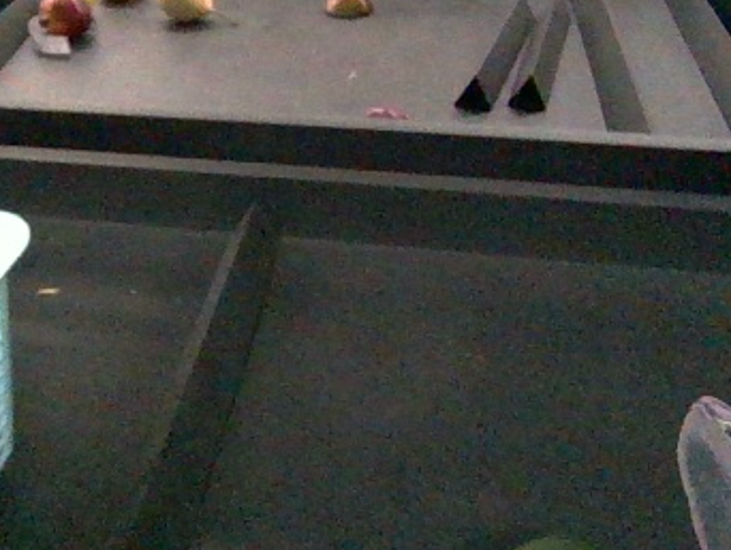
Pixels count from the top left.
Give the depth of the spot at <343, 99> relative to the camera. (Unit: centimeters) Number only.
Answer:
110.9
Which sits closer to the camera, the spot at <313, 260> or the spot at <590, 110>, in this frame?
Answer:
spot at <313, 260>
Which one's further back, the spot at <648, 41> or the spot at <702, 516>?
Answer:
spot at <648, 41>
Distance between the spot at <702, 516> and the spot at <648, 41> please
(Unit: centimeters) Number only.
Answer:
126.4
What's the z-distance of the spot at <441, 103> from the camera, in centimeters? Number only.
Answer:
111.2
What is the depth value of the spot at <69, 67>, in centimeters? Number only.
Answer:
116.8
